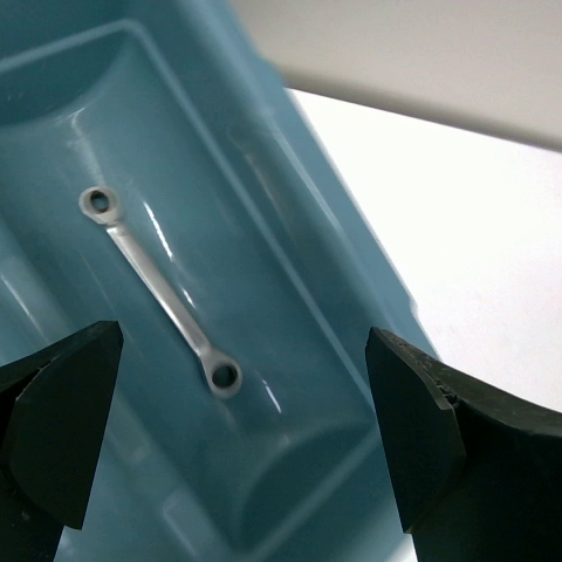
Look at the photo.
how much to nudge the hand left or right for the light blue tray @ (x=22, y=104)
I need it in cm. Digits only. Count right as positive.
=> -10.9
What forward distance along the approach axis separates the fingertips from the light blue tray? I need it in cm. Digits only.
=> 12.4
